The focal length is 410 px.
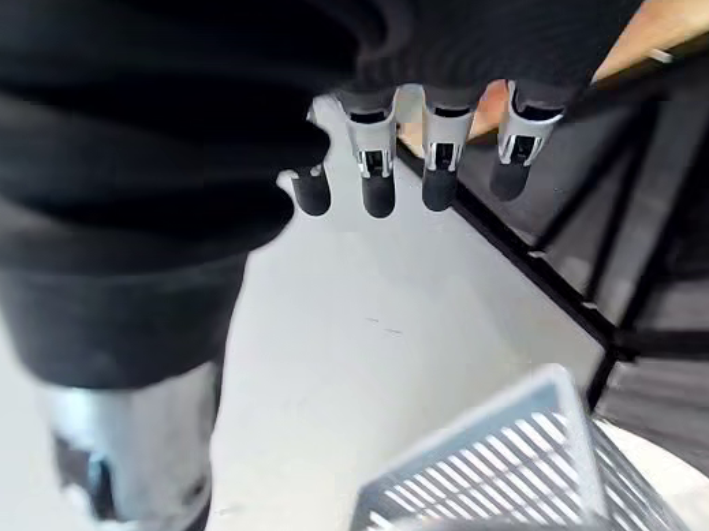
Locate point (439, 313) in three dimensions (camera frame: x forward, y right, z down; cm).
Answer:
(79.2, 16.5, 9.3)

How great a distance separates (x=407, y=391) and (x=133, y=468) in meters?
0.70

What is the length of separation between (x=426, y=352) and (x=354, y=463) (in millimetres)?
231

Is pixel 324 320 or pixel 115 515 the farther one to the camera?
pixel 324 320

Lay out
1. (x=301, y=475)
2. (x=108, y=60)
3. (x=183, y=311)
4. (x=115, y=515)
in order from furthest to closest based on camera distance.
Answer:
(x=301, y=475)
(x=115, y=515)
(x=183, y=311)
(x=108, y=60)

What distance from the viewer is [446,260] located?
81.5cm

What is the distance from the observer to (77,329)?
0.208 ft

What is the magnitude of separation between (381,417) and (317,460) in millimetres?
130

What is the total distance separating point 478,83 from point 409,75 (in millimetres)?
17

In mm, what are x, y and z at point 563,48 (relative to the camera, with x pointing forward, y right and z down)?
(79, 41, -42)

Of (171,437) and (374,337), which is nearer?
(171,437)

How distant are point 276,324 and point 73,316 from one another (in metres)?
0.64

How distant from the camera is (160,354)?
71 mm

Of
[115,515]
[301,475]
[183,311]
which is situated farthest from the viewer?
[301,475]

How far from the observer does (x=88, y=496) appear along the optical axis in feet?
0.28

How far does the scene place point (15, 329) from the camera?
0.212 ft

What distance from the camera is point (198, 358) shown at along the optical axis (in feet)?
0.25

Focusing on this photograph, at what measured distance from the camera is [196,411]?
0.09m

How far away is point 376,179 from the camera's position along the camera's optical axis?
20.7 centimetres

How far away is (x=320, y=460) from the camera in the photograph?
26.54 inches

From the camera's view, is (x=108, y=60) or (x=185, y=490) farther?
(x=185, y=490)

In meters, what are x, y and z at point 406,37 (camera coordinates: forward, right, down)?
(0.070, 0.009, -0.039)

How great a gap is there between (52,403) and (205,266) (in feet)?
0.13
